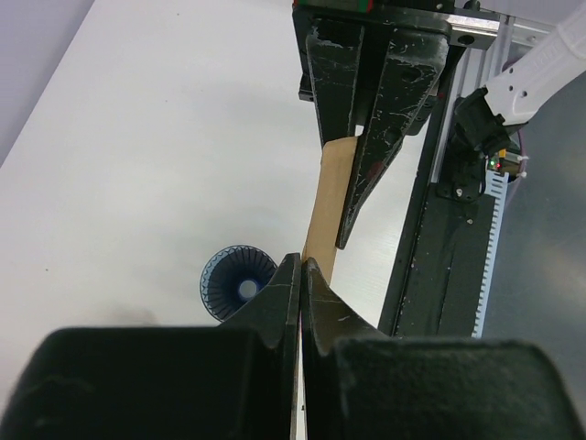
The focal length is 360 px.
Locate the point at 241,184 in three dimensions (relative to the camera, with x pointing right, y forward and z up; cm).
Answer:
(-9.8, 62.0, 6.2)

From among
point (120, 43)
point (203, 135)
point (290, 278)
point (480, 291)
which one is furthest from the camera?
point (120, 43)

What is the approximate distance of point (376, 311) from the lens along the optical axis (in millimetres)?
568

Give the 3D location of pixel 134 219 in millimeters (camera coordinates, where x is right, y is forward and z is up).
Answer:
(-277, 603, 2)

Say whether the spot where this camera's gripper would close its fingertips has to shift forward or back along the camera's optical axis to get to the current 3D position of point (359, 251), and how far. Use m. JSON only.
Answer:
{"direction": "forward", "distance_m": 0.442}

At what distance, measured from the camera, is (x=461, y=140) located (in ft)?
1.905

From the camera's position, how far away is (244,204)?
61.1cm

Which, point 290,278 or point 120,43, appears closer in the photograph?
point 290,278

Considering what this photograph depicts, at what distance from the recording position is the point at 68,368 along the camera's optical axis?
0.105ft

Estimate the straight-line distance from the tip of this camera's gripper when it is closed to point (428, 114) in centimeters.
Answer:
11.2

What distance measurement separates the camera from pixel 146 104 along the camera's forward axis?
2.164 ft

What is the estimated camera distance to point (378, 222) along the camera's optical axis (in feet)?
1.984

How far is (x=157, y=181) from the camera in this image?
2.038ft

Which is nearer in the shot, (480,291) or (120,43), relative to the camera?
(480,291)

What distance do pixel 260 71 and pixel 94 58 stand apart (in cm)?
32.4

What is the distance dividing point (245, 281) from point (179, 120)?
342 millimetres

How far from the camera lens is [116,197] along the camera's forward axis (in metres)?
0.614

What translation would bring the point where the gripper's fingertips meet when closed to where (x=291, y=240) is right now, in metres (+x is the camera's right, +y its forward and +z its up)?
(-0.011, 0.446, -0.014)

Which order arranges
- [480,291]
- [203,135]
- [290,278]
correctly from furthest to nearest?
1. [203,135]
2. [480,291]
3. [290,278]

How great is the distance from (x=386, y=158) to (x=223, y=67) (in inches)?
23.63

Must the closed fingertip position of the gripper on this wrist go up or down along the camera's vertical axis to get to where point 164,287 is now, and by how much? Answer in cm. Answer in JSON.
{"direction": "down", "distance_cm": 8.8}

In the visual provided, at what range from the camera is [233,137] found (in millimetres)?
643

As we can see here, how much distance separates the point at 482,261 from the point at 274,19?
598 millimetres

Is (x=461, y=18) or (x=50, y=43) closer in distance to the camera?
(x=461, y=18)

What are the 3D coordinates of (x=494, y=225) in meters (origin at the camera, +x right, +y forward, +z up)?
(0.332, 0.597, -0.009)

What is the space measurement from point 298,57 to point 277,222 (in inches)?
12.99

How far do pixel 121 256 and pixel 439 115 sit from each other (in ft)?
2.003
